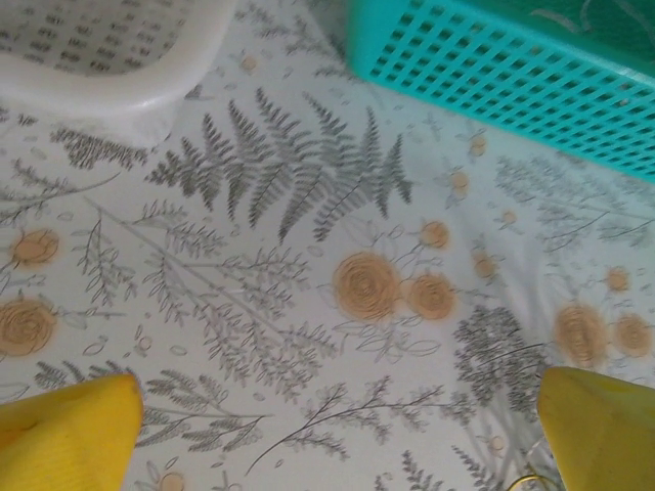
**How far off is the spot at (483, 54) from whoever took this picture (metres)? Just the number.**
0.203

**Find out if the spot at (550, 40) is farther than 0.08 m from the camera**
Yep

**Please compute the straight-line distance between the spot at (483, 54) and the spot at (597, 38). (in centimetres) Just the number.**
20.4

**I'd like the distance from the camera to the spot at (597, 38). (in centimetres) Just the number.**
32.8

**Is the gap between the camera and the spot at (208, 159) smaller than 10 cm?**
Nope

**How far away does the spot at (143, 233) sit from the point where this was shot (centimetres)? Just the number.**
21.3

